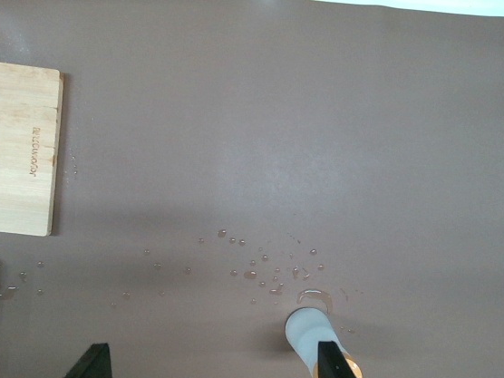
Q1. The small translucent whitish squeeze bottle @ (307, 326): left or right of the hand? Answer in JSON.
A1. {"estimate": "right"}

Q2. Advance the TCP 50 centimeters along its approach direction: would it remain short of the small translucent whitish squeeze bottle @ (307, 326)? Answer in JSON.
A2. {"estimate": false}

